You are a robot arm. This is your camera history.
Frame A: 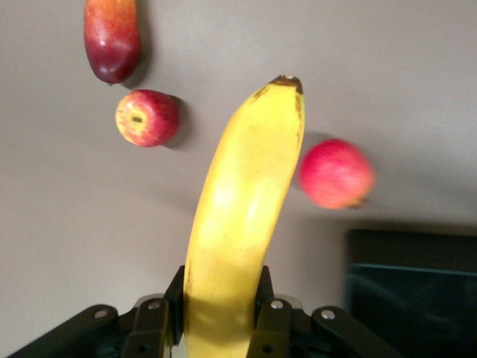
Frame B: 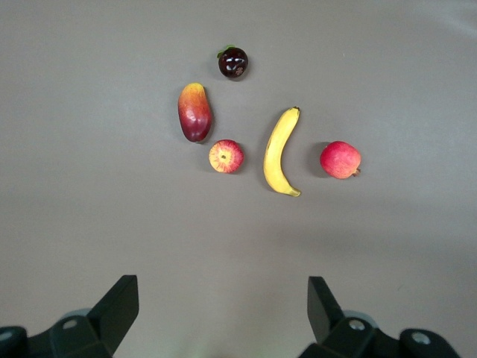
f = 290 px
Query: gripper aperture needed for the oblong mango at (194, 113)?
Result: 6.8 centimeters
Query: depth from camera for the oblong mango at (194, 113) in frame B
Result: 58.8 centimeters
